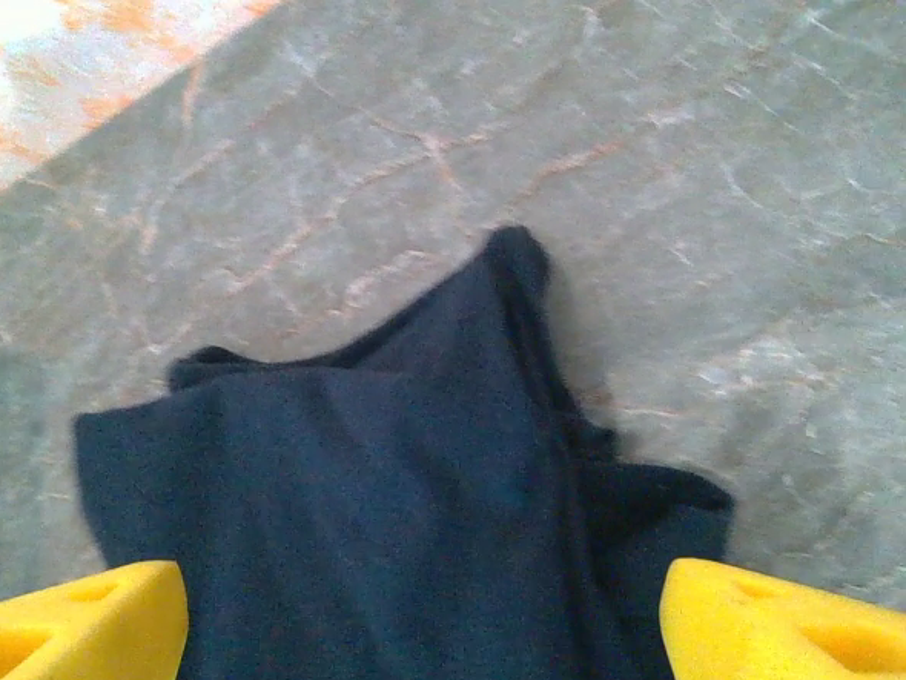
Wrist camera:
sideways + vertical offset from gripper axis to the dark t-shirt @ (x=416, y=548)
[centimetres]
You'd move 0.1 cm left and 3.9 cm down.

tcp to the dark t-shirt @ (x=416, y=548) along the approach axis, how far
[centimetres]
About 5.0 cm, forward only.

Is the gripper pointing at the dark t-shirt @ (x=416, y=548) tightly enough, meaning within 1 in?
No

